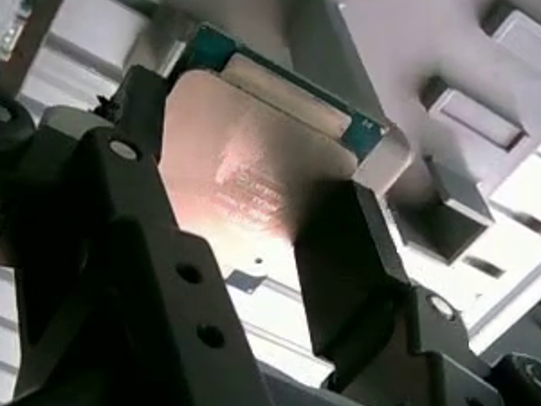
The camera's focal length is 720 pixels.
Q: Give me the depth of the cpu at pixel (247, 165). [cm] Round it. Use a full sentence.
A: The cpu at pixel (247, 165) has a depth from the camera of 15 cm.
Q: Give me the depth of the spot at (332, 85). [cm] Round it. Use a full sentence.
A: The spot at (332, 85) has a depth from the camera of 28 cm.
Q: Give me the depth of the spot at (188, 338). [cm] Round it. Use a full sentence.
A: The spot at (188, 338) has a depth from the camera of 7 cm.
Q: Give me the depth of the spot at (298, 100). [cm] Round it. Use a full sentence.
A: The spot at (298, 100) has a depth from the camera of 14 cm.
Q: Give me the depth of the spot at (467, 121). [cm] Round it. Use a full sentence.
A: The spot at (467, 121) has a depth from the camera of 39 cm.
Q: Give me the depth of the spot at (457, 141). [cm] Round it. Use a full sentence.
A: The spot at (457, 141) has a depth from the camera of 41 cm.
